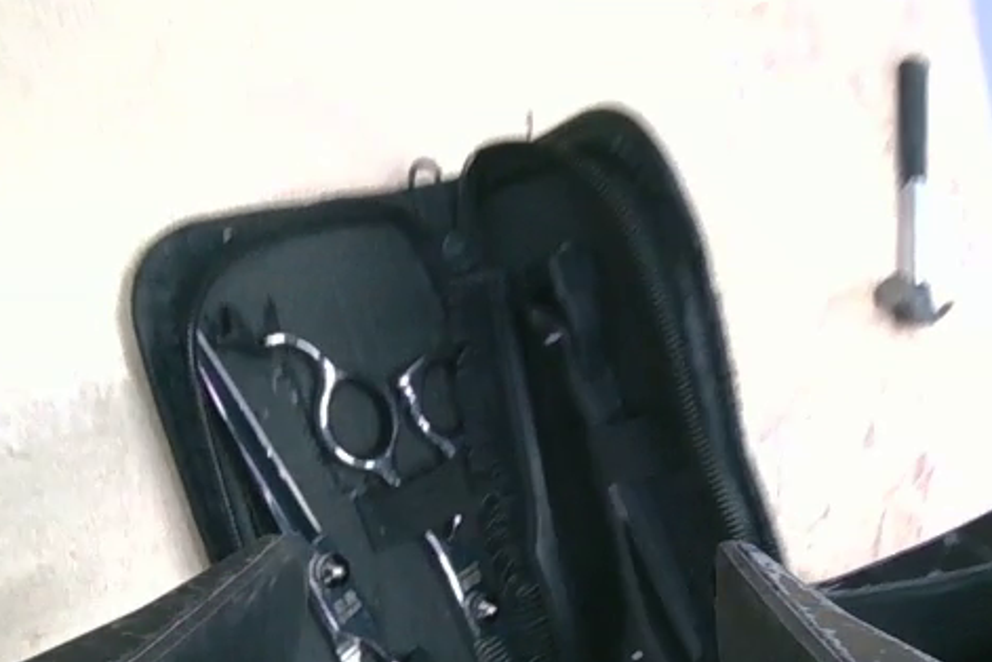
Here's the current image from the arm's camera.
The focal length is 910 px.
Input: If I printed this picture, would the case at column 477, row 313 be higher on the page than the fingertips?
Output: Yes
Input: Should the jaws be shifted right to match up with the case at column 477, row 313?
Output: No
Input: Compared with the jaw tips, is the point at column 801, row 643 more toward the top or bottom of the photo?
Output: Bottom
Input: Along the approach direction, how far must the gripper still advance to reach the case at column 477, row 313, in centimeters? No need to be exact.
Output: 12
